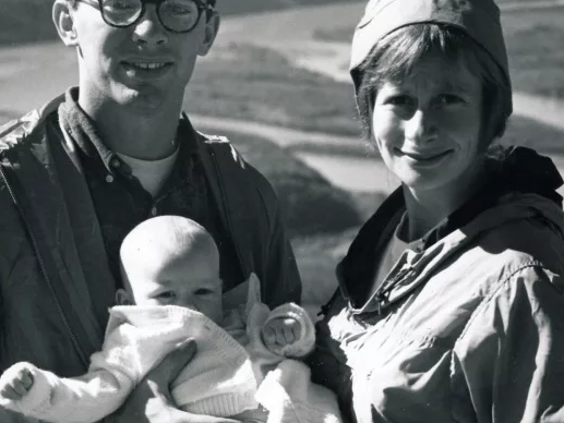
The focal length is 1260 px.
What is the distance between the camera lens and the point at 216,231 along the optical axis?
265 cm

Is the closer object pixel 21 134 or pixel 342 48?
pixel 21 134

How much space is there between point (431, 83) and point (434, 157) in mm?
127

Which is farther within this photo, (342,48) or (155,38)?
(342,48)

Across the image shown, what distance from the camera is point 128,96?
2.50 m

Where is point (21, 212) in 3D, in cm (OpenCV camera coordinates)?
(-48, 0, 238)

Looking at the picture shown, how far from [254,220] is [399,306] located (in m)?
0.61

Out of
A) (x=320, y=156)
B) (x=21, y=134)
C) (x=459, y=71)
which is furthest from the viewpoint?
(x=320, y=156)

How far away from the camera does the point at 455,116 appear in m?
2.12

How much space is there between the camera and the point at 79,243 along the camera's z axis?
7.99 feet

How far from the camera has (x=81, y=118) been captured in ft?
8.30

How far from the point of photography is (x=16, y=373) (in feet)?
6.89

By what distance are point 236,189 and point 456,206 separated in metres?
0.63

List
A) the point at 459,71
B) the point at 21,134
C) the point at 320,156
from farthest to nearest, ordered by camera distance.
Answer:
1. the point at 320,156
2. the point at 21,134
3. the point at 459,71

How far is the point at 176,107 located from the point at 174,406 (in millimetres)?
658

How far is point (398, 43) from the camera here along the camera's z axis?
2106 millimetres

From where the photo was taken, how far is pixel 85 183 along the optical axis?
2462 mm

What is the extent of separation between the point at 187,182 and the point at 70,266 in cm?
36

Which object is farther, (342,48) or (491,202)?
(342,48)

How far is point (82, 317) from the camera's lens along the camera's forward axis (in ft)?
7.82

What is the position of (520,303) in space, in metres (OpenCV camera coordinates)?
(0.38, 0.15, 1.97)

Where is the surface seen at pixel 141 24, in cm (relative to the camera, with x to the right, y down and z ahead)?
(-27, -36, 248)

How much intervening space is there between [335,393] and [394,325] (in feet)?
0.65
